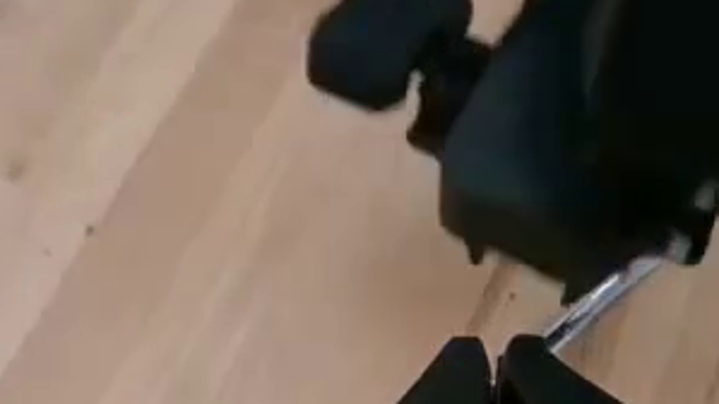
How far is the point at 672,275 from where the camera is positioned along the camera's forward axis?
376 mm

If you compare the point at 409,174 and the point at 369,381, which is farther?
the point at 409,174

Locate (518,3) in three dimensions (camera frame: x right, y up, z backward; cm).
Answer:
(8.9, 11.0, -43.6)

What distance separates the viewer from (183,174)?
401 mm

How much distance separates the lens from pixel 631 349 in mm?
363

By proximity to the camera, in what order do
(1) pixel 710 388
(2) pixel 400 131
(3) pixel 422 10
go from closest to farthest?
(3) pixel 422 10 < (1) pixel 710 388 < (2) pixel 400 131

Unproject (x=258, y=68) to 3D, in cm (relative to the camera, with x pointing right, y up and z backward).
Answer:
(-5.3, 7.0, -42.4)

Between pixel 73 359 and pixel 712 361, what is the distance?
30.2cm

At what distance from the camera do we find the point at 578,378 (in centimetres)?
8.8

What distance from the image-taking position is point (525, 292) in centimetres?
37.4

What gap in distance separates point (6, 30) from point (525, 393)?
1.385 ft

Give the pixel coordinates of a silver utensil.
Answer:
(602, 304)

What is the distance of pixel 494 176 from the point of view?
189 mm

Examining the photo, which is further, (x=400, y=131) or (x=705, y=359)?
(x=400, y=131)

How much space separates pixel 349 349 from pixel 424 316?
39 mm

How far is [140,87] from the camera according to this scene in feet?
1.378

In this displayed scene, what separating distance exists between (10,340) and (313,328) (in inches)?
5.54

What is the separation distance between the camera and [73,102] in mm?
417
